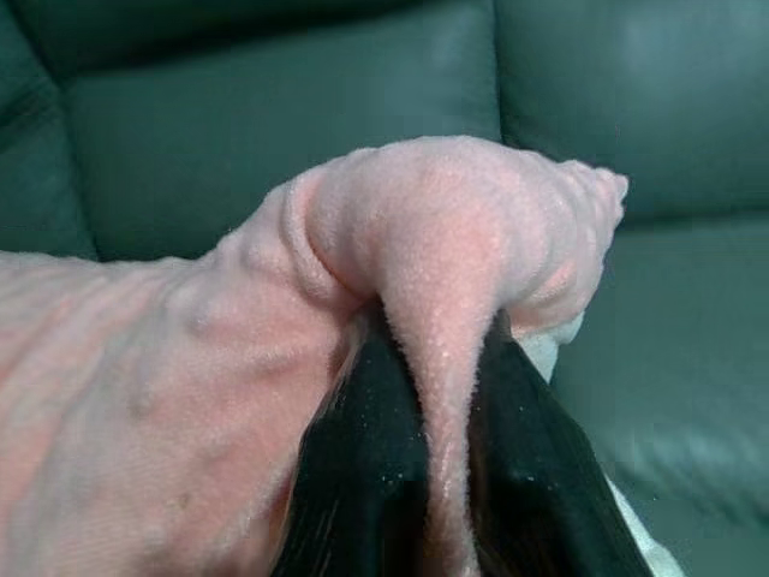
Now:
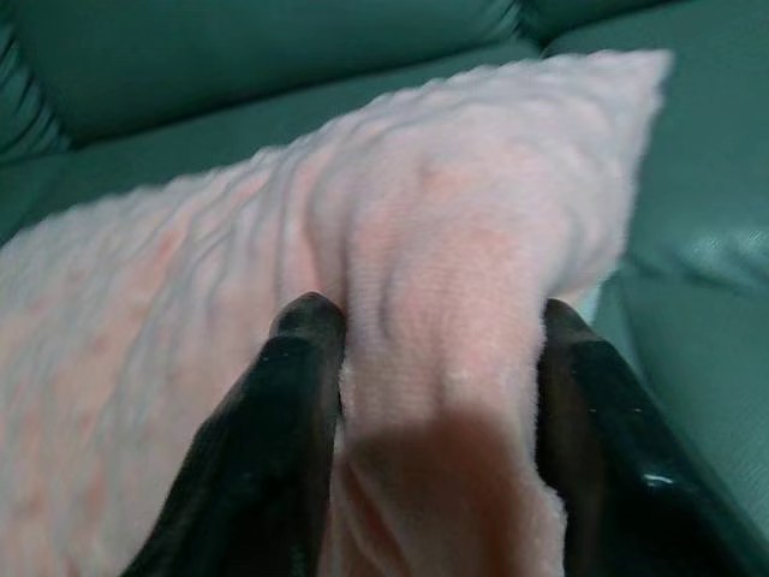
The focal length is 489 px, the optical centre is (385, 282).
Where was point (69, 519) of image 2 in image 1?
out of view
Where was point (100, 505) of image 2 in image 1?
out of view
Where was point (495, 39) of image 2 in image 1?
hidden
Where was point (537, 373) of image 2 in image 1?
on the gripper
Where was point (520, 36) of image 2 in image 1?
hidden
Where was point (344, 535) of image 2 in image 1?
out of view
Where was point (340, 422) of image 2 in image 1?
out of view
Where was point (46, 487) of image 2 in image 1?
out of view
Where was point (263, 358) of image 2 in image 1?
on the gripper
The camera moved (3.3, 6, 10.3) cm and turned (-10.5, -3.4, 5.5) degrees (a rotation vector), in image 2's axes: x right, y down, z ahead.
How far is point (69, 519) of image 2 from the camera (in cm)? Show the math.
Same point in image 1: out of view, so can't triangulate
Estimated depth: about 13.5 cm
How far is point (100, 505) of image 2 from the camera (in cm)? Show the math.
Same point in image 1: out of view, so can't triangulate
Estimated depth: about 13.1 cm
